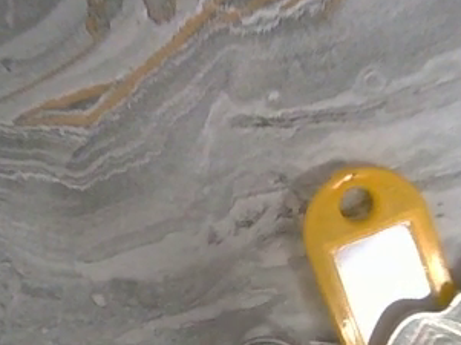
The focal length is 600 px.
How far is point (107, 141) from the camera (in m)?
0.115
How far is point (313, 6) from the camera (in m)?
0.102
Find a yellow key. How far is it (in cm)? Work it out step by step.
Pixel: (369, 230)
Endpoints: (331, 314), (447, 274)
Size in the image = √((447 - 331)² + (314 - 274)²) = 123 px
Physical size ≈ 2.1 cm
Distance from the camera = focal length × physical size / size in the image = 600 × 2.1 / 123 = 10.2 cm
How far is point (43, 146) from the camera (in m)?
0.118
